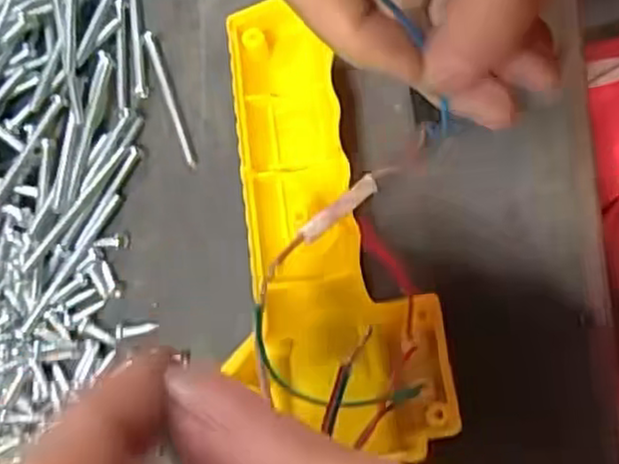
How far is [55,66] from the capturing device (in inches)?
10.91

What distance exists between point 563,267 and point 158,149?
155 mm

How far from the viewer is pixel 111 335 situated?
25.4cm

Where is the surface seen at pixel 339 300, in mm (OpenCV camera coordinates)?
(11, 22, 228)

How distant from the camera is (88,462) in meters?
0.092

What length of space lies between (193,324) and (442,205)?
0.096 metres

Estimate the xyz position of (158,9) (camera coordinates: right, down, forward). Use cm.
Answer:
(-5.9, -8.9, 28.6)

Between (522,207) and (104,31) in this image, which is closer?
(522,207)

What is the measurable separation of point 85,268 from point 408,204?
116mm

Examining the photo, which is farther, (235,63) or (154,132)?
(154,132)

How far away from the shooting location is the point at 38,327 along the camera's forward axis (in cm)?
25.8

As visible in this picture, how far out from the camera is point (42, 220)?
0.844 ft

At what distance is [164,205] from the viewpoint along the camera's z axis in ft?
0.871

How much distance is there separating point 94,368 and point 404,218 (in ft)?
0.380

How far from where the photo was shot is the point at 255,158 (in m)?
0.244

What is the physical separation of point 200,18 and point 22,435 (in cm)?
16.4

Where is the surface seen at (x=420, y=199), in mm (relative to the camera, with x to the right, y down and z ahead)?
(40, -12, 245)

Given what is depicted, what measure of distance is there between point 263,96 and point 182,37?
0.056 m

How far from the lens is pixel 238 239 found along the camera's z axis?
25.6 centimetres

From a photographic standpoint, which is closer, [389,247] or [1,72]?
[389,247]

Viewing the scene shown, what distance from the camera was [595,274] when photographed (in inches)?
8.99
